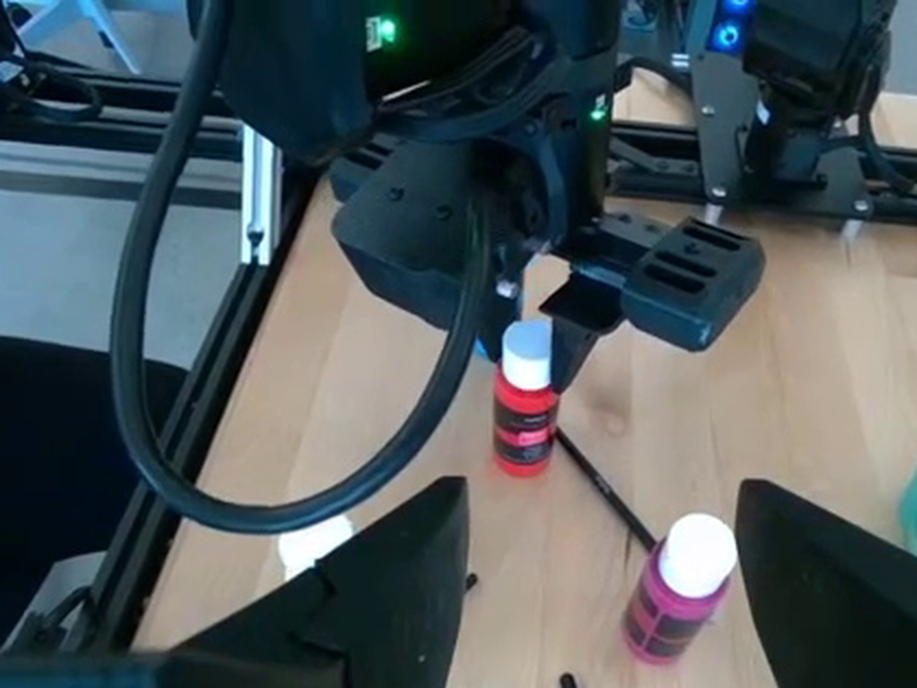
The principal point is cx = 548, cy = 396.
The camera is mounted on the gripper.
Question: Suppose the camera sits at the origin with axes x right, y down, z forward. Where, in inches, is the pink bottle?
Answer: [2.1, 3.1, 10.8]

